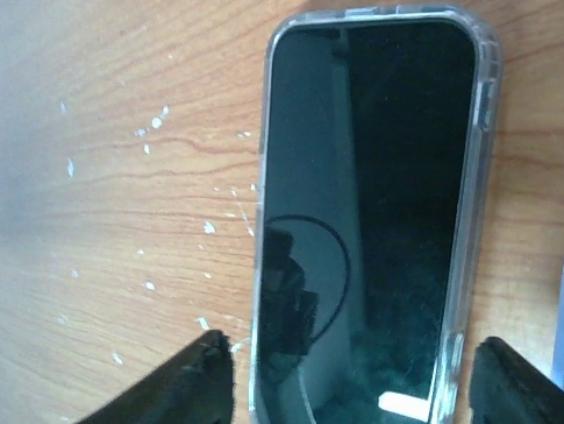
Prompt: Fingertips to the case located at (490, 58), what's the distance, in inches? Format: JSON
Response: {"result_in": 2.8}

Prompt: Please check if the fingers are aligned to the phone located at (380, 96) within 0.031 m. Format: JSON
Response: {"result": false}

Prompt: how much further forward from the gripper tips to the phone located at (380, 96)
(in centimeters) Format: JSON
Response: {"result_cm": 5.0}

